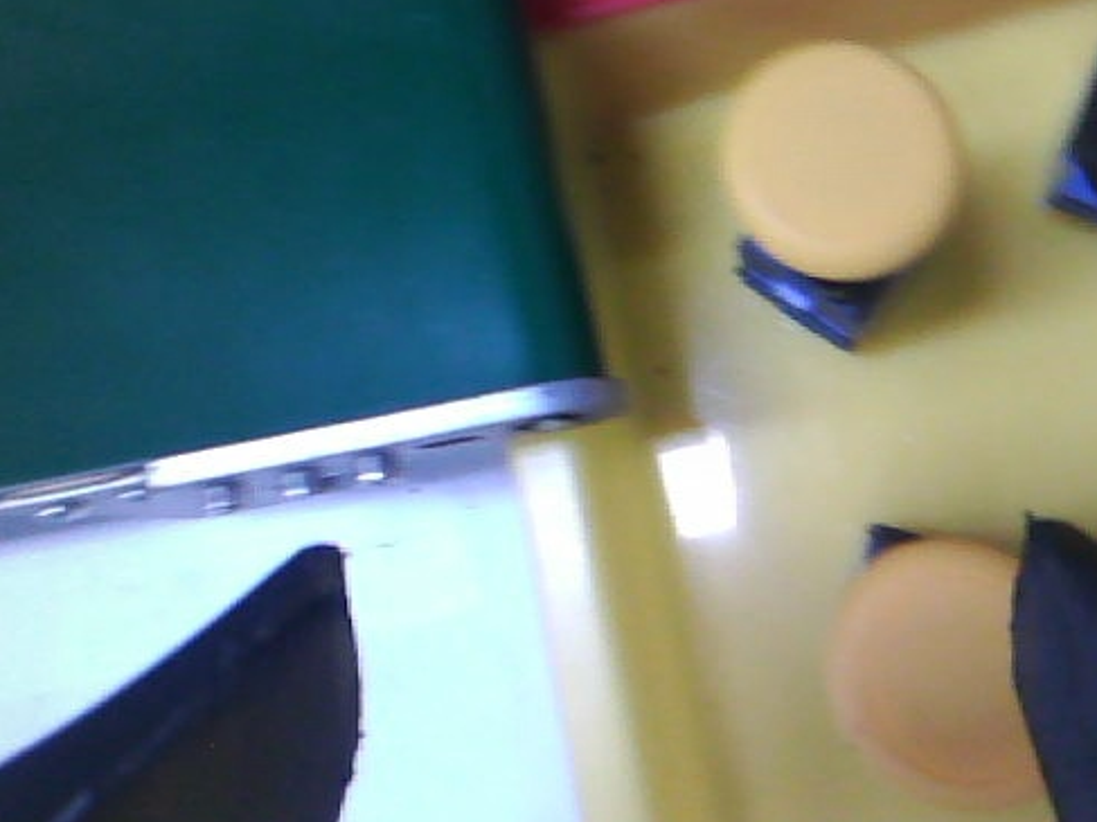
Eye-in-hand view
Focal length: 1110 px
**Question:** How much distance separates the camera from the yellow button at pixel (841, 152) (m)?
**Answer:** roughly 0.175 metres

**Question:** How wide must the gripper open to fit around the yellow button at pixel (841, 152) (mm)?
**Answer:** roughly 36 millimetres

